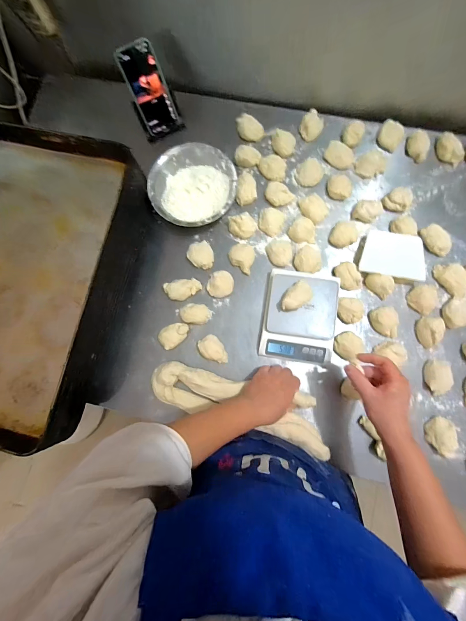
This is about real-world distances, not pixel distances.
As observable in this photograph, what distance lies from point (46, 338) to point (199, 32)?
0.762m

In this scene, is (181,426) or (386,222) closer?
(181,426)

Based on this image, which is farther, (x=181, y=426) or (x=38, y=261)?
(x=38, y=261)

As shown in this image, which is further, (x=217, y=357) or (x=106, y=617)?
(x=217, y=357)

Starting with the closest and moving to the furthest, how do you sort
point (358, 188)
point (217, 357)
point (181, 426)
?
1. point (181, 426)
2. point (217, 357)
3. point (358, 188)

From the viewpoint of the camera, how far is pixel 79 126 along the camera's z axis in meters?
0.790

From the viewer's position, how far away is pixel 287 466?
392mm

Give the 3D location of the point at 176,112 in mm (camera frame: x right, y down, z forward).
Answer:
(-134, -473, 671)

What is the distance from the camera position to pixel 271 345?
590mm

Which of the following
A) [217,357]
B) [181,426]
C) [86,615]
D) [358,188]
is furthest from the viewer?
[358,188]

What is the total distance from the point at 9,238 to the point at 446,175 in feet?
3.231

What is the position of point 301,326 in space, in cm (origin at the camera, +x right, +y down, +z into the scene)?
(14.0, 3.3, 57.7)

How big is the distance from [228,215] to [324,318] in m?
0.315

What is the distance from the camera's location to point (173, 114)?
0.670 metres

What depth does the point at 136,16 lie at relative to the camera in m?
0.633

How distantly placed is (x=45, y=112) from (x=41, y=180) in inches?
10.09

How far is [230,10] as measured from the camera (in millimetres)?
614

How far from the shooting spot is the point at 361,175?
0.650m

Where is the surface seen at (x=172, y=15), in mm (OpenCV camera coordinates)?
(-135, -664, 631)

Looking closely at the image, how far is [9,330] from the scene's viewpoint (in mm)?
570

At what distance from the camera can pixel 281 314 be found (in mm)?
581

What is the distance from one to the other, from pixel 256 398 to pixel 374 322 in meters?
0.300

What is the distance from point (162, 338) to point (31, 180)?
0.459m
